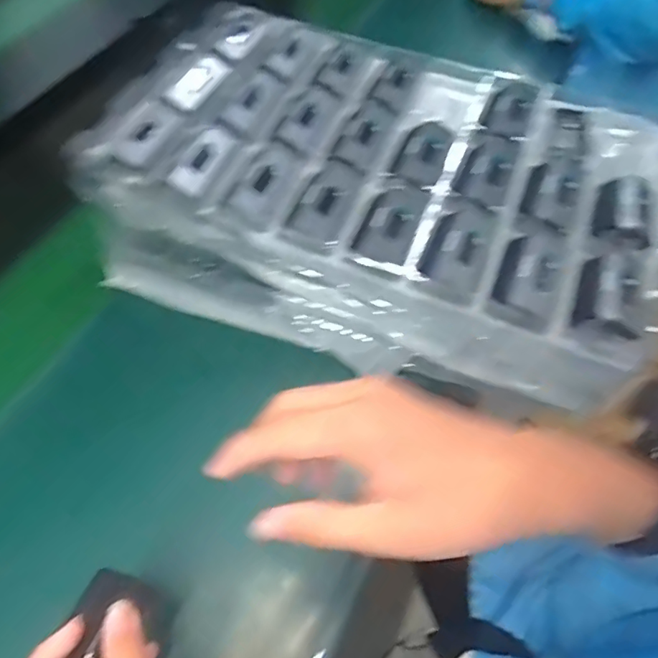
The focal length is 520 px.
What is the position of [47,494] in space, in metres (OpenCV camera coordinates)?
(-0.272, 0.160, 0.504)

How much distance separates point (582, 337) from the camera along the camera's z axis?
39.5cm

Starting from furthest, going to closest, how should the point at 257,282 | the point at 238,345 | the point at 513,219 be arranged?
the point at 238,345 → the point at 257,282 → the point at 513,219

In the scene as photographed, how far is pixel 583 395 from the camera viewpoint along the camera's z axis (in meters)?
0.413

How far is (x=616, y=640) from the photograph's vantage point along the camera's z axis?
381mm

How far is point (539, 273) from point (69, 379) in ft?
1.501

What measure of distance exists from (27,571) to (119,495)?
9.8cm

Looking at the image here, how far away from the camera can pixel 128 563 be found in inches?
20.22

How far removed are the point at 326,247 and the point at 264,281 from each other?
8.9 centimetres

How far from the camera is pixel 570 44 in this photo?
83.1 cm

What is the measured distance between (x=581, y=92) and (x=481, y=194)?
2.087 ft

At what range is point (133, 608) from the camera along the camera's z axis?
0.330 m

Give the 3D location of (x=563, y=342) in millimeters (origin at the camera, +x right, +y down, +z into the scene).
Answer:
(178, 10, 399)

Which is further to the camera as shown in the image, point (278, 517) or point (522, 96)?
point (522, 96)

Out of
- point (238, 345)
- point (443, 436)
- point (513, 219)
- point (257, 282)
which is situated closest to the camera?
point (443, 436)

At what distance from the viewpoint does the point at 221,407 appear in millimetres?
554

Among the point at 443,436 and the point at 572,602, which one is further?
the point at 572,602

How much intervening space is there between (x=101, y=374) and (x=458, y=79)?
19.08 inches

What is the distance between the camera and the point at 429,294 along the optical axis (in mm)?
407

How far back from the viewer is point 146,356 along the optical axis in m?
0.545

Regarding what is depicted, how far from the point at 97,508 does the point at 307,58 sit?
1.639 ft

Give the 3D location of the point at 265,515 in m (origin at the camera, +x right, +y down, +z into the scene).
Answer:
(-0.033, 0.097, 0.273)

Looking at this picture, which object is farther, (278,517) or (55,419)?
(55,419)
